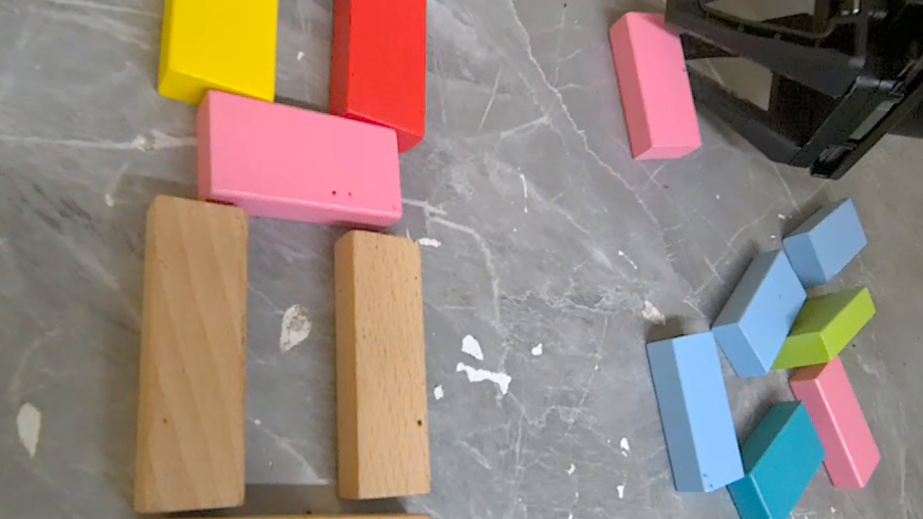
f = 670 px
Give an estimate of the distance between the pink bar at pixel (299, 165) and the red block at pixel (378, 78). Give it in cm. That's roughly 4.3cm.
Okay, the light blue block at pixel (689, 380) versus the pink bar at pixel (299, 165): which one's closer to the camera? The pink bar is closer.
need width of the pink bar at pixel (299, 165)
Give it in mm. Just about 31mm.
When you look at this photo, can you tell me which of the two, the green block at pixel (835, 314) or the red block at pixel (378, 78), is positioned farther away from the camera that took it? The green block is more distant.
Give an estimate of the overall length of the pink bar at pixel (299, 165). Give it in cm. Around 6.1cm long.
